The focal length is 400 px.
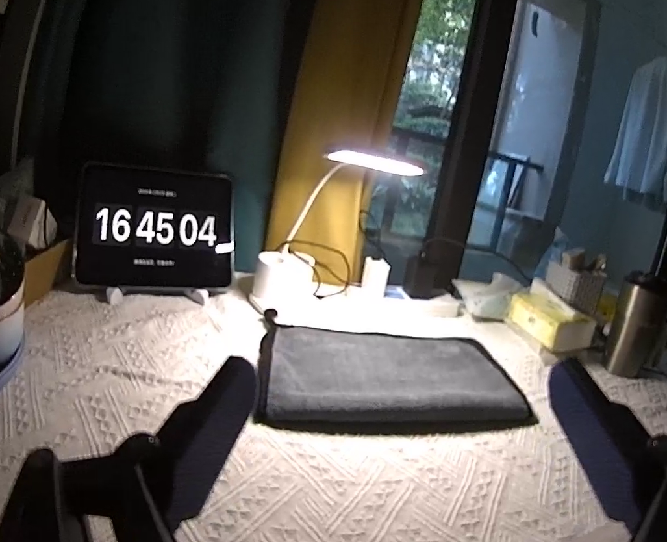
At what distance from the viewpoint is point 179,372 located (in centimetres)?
39.6

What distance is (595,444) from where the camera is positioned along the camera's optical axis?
77 mm

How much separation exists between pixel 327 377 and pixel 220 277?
25.4 cm

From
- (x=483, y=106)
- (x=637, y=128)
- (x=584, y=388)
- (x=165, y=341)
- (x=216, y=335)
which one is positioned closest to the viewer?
(x=584, y=388)

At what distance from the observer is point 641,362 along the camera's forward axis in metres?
0.48

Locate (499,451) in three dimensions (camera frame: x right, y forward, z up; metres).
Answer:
(0.159, 0.344, -0.184)

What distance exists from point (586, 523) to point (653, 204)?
204.6cm

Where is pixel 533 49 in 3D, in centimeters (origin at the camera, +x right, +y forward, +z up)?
(102.1, 168.2, 118.5)

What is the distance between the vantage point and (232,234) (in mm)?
610

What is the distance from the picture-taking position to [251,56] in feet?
1.77

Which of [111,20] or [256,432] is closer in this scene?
[256,432]

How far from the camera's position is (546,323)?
0.54 meters

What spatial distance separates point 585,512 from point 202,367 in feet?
1.34

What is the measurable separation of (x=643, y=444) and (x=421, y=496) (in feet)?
0.87

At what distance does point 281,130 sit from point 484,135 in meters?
0.42

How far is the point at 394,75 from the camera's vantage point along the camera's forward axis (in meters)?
0.56

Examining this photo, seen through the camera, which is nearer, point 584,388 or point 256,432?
point 584,388

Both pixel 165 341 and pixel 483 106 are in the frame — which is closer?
pixel 165 341

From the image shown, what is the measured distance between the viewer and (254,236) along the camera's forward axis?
667 millimetres

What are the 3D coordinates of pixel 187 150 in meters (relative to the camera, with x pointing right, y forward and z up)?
(-0.240, 0.590, 0.187)

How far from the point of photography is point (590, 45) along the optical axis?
166.1 cm

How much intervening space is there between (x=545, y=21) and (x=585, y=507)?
2264 mm

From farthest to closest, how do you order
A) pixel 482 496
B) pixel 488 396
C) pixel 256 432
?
pixel 488 396, pixel 256 432, pixel 482 496
